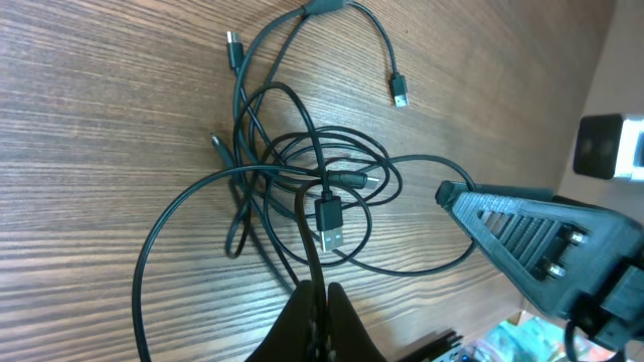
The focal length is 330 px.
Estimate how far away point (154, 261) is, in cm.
21.6
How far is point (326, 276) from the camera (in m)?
0.329
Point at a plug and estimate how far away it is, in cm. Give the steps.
Location: (396, 81)
Endpoints: (395, 74), (402, 105)
Apparent size = √((402 - 395)² + (105 - 74)²) = 32 px
Physical size ≈ 3.3 cm
Depth = focal length × physical size / apparent size = 330 × 3.3 / 32 = 34.0 cm
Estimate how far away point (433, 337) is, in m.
0.535
